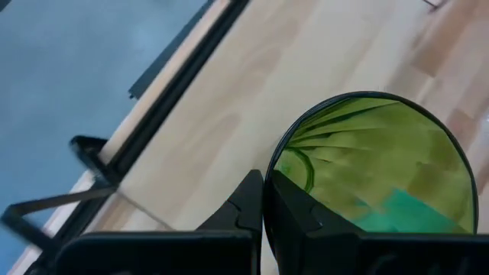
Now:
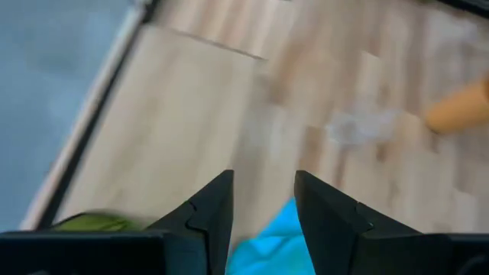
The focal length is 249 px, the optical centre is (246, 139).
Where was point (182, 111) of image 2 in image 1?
[323, 45]
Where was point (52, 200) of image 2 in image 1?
[161, 105]
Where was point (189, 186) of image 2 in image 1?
hidden
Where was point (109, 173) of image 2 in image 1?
[227, 92]
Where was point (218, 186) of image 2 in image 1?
on the gripper
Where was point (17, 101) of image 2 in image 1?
[115, 21]
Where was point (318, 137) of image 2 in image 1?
[468, 126]
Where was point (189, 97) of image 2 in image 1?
[335, 31]
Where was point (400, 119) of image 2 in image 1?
out of view
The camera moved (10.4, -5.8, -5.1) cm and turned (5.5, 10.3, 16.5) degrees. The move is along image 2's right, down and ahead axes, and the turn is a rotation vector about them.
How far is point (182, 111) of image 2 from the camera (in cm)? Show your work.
Match in image 1: (323, 45)
Lens distortion: small
Corrected for the turn = (323, 45) rotated by (-5.5, -10.3, -16.5) degrees = (251, 63)
Disparity in x = 251 - 182 = 69 px
Pixels from centre = 251 - 246 = 5 px
Depth = (focal length * move right - pixels from centre * move ahead) / disparity = (249 * 10.4 - 5 * (-5.1)) / 69 = (2589.6 - (-25.5)) / 69 = 2615.1 / 69 = 37.9 cm
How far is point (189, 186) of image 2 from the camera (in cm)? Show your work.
Match in image 1: hidden, so can't triangulate
Estimated depth ~ 35.4 cm
